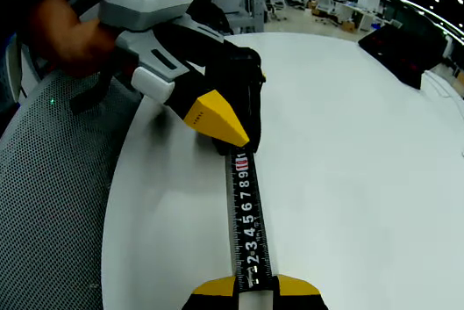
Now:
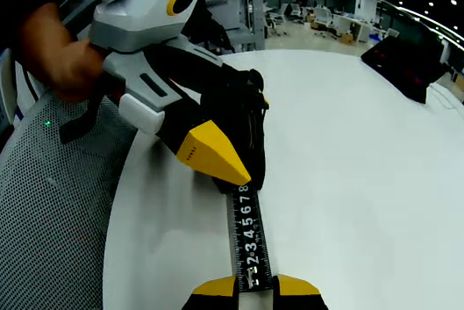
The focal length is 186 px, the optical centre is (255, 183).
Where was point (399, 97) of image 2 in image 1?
[395, 82]
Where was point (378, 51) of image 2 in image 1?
[376, 38]
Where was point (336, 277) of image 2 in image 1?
[329, 238]
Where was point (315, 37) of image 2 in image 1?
[315, 23]
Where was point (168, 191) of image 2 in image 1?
[170, 159]
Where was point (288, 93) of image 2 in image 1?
[285, 72]
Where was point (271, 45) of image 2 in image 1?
[270, 29]
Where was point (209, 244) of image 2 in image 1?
[208, 205]
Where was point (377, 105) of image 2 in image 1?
[372, 88]
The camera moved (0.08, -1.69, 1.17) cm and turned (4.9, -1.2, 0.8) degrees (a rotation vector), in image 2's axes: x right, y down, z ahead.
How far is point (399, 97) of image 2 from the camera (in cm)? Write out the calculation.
In image 1: (395, 82)
Lens distortion: too large to triangulate
Estimated depth ≈ 26.7 cm
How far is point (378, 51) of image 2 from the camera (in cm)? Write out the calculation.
In image 1: (376, 38)
Lens distortion: too large to triangulate
Estimated depth ≈ 34.0 cm
